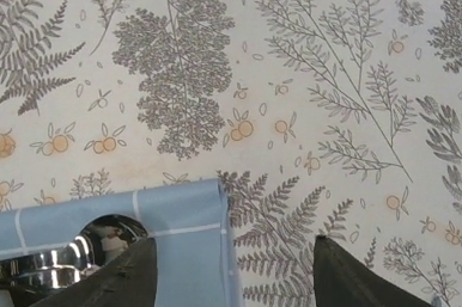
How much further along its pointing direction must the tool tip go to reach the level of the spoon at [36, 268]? 7.6 cm
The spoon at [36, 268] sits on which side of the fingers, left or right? Left
